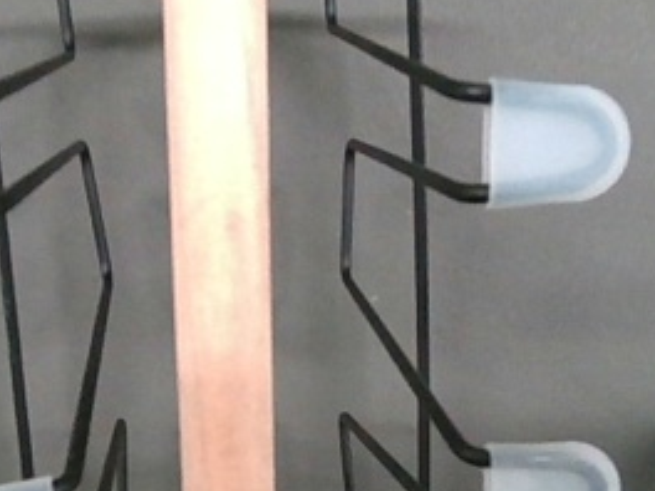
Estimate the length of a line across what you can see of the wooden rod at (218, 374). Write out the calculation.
True size ~ 1.3 cm
Endpoints: (180, 375), (272, 373)
Apparent size = sqrt((272 - 180)**2 + (375 - 373)**2) = 92 px
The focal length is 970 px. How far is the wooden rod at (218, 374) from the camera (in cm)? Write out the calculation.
Depth = focal length * true size / apparent size = 970 * 1.3 / 92 = 13.7 cm
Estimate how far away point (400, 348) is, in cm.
34.5
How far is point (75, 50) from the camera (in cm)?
32.9
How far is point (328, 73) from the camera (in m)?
0.344
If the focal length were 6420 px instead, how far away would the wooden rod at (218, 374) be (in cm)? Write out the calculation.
Depth = focal length * true size / apparent size = 6420 * 1.3 / 92 = 90.7 cm
